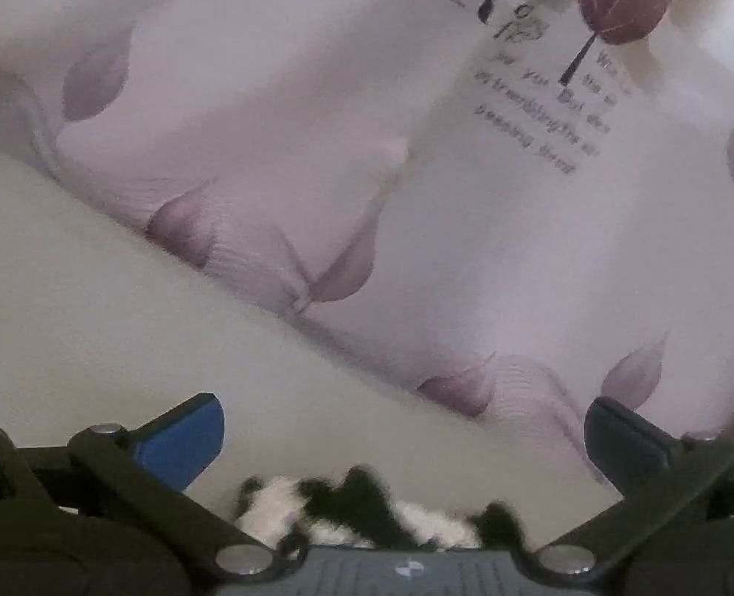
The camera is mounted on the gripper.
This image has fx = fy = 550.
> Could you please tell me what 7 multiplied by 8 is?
7 multiplied by 8 is 56.
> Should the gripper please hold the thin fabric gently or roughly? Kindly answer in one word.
Gently
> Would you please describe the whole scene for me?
A pale pinkish cloth printed with leaves and some lettering lies across a plain, light surface. The open jaws of a dark gripper with blue tips reach in from the bottom corners. Between them, at the bottom edge, is a fuzzy black-and-white item.
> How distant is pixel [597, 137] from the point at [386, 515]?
The segment joining the point at [386, 515] and pixel [597, 137] has a length of 268 mm.
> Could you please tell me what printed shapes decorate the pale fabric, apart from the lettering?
Leaf shapes
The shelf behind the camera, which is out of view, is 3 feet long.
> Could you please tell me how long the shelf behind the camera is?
The shelf behind the camera is 3 feet long.
